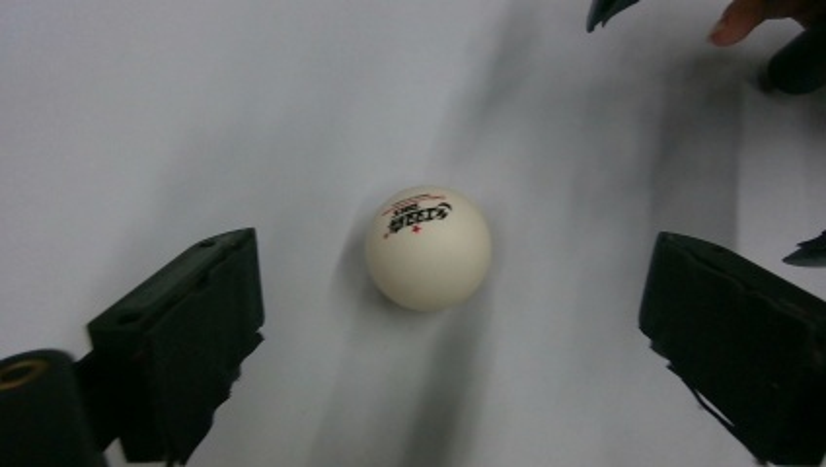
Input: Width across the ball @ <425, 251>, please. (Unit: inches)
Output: It's about 1.5 inches across.
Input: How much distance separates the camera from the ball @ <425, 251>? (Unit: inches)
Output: It's 4.7 inches away.
